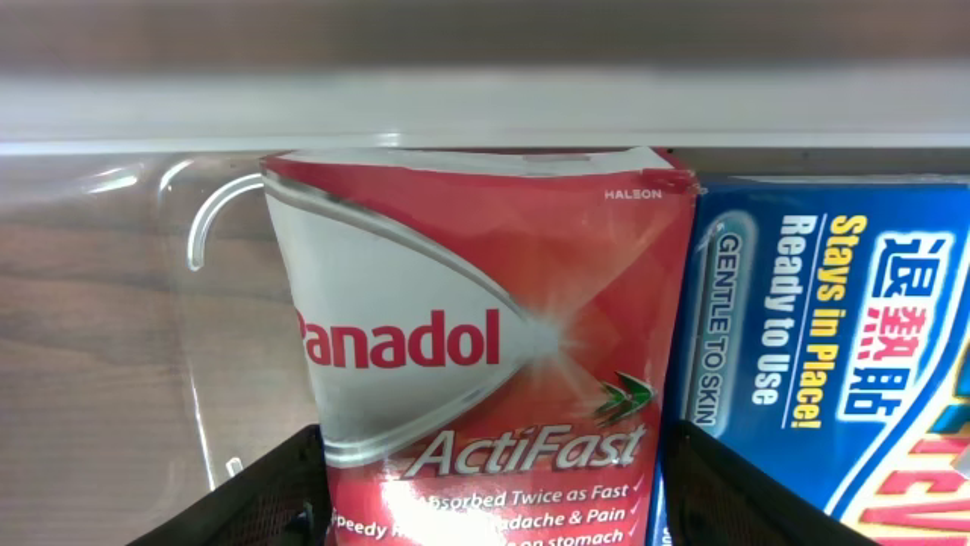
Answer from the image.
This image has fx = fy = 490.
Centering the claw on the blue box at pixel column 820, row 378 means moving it 6 cm right and 1 cm up.
